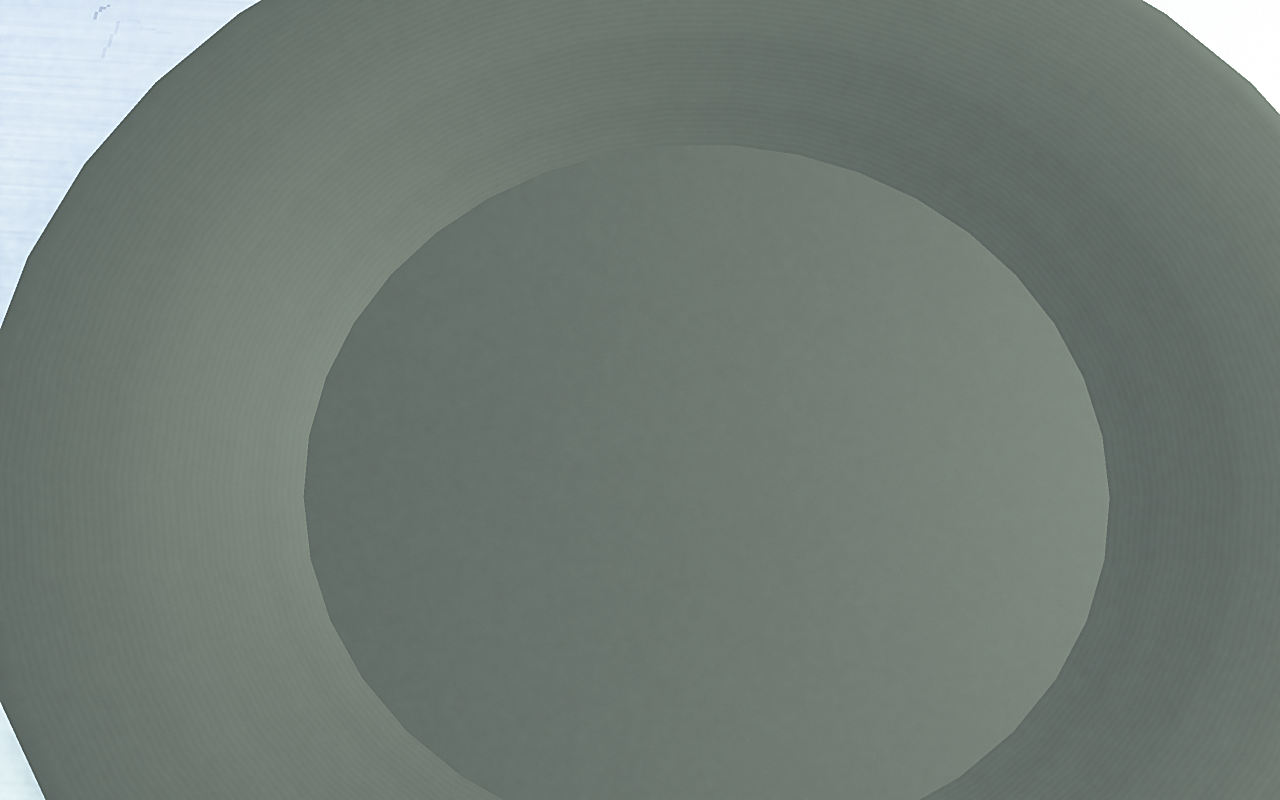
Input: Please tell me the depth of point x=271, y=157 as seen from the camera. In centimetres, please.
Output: 34.0 cm.
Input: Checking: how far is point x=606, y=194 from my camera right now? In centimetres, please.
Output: 34.7 cm.
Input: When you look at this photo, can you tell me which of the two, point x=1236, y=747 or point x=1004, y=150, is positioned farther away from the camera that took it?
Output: Point x=1004, y=150.
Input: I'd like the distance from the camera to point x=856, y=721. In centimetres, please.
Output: 30.3 cm.
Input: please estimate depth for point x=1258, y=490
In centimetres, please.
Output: 31.2 cm.
